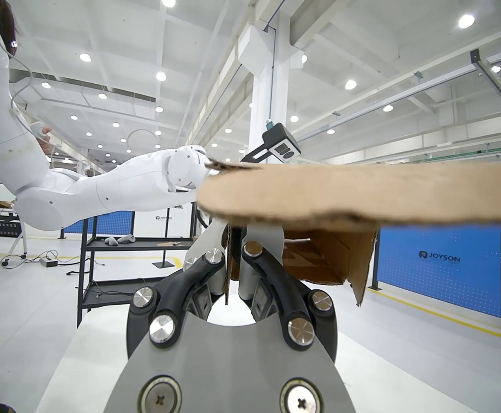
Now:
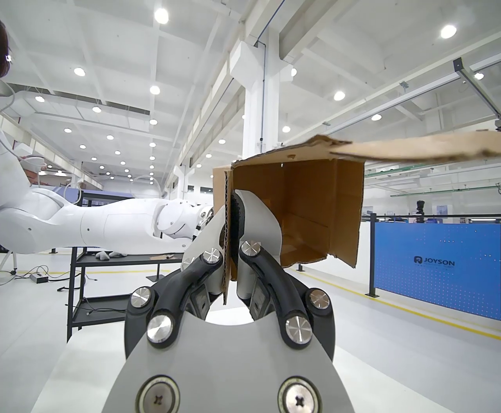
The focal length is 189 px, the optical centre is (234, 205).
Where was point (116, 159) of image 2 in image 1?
[122, 147]
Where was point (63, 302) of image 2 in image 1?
[73, 285]
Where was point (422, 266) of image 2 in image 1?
[426, 261]
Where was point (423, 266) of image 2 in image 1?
[428, 261]
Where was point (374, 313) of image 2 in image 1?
[377, 306]
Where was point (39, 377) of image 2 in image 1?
[49, 357]
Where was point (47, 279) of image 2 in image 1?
[57, 263]
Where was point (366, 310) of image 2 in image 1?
[369, 303]
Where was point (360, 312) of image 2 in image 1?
[362, 304]
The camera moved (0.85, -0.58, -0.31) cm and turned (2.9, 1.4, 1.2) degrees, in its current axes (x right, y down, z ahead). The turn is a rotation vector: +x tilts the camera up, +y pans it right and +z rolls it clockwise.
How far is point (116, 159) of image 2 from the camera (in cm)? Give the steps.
Same point in image 1: (122, 147)
Lens distortion: small
Corrected for the turn = (122, 147) rotated by (-2.9, -1.4, -1.2) degrees = (116, 159)
Disparity in x = 116 - 116 = 0 px, too small to triangulate
Depth by eye: about 526.7 cm
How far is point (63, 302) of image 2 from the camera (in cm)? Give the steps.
Same point in image 1: (73, 285)
Lens distortion: small
Corrected for the turn = (73, 285) rotated by (-2.9, -1.4, -1.2) degrees = (63, 302)
Disparity in x = 63 - 63 = 0 px, too small to triangulate
Depth by eye: about 190.1 cm
